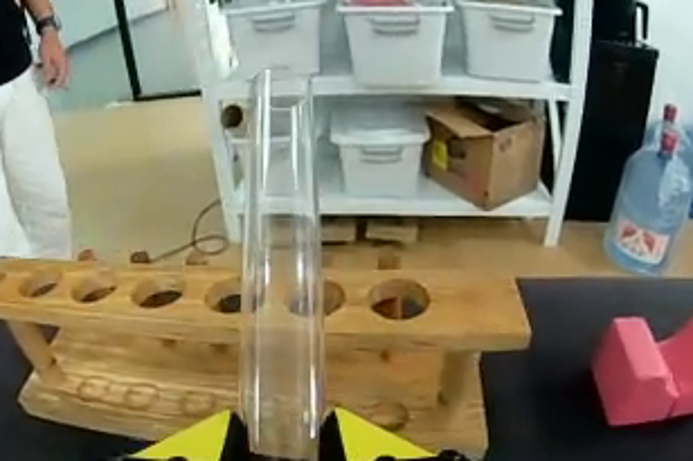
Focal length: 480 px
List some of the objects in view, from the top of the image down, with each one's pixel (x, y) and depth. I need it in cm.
- white plastic bin: [286, 34], 125.9 cm
- white plastic bin: [392, 48], 115.1 cm
- white metal shelf: [331, 82], 130.7 cm
- white plastic bin: [381, 145], 141.8 cm
- cardboard box: [487, 154], 132.7 cm
- white metal shelf: [433, 201], 150.0 cm
- blue water jug: [651, 210], 120.2 cm

